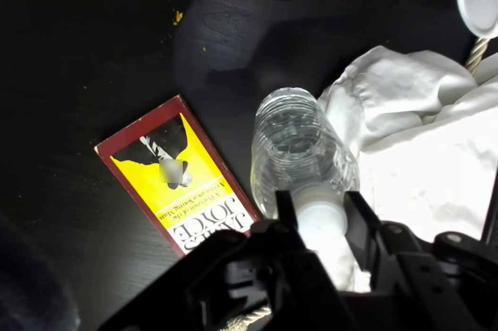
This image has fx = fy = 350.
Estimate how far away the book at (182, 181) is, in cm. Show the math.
Real size ~ 10.6 cm
Endpoints: (141, 208), (220, 157)
Size in pixels = sqrt((220 - 141)**2 + (208 - 157)**2) = 94 px
Depth = focal length * real size / size in pixels = 350 * 10.6 / 94 = 39.5 cm
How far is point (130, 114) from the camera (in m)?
0.358
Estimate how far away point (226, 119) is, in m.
0.362
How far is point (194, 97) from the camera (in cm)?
35.3
